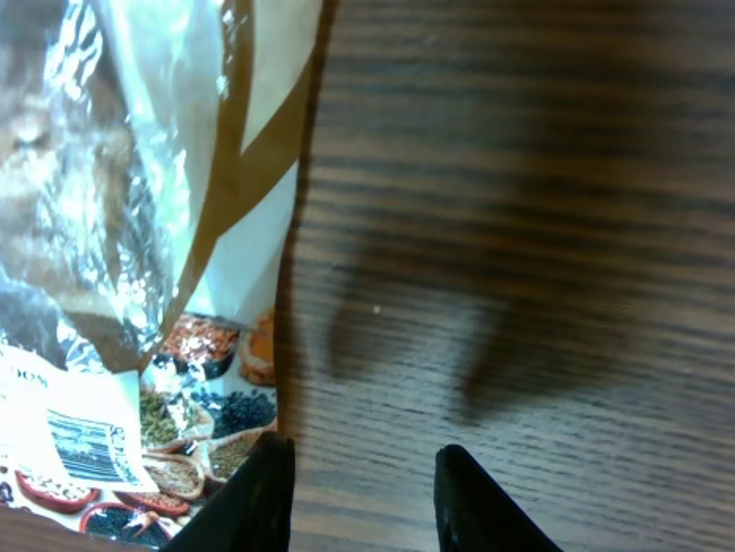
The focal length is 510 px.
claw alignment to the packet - Left 4.8 centimeters / up 6.0 centimeters
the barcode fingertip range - 6.5 centimeters
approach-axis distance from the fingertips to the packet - 1.8 centimeters
